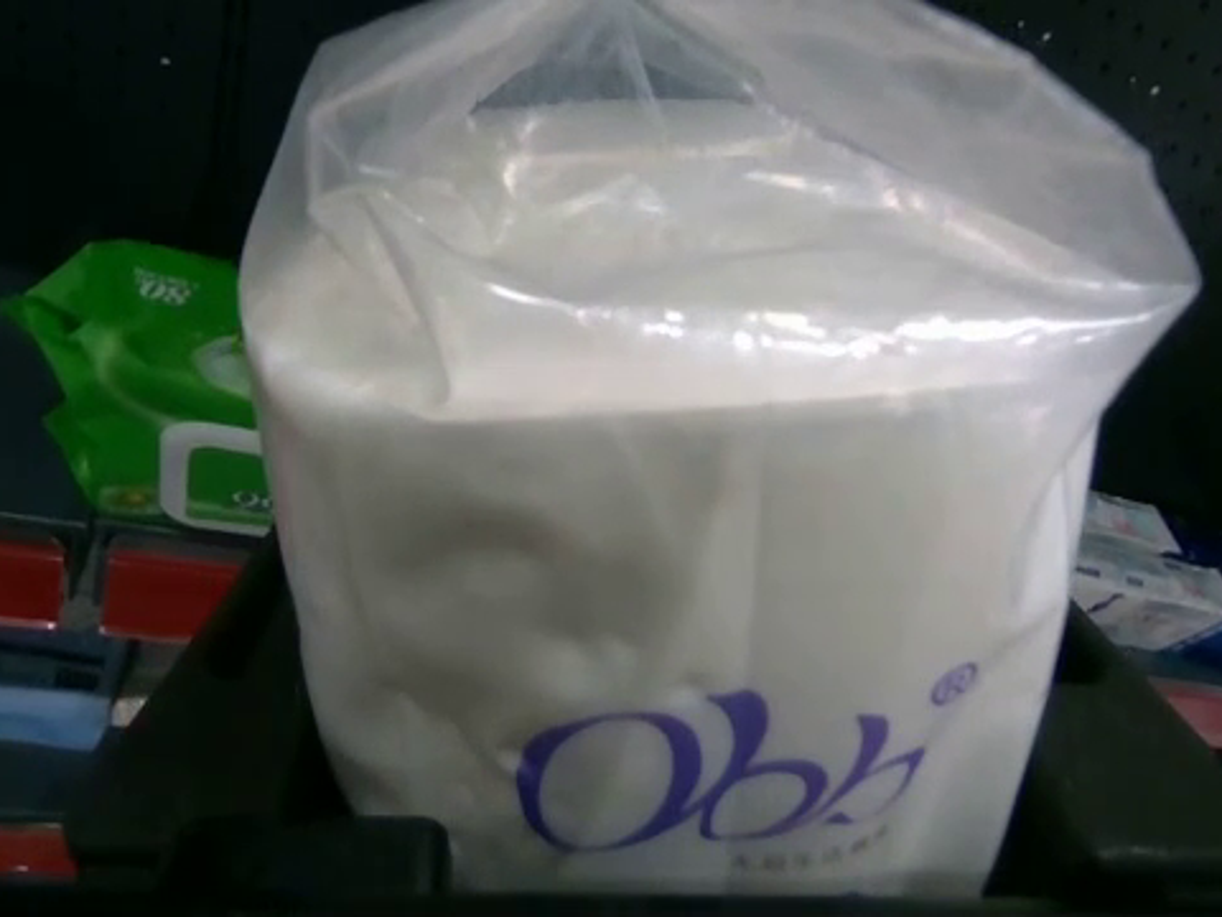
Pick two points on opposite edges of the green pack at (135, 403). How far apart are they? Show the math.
Actual size ≈ 10.8 cm
Endpoints: (110, 240), (154, 522)
Size in pixels = √((154 − 110)² + (522 − 240)²) = 285 px
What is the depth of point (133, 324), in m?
0.277
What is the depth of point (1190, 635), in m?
0.529
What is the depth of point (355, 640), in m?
0.074
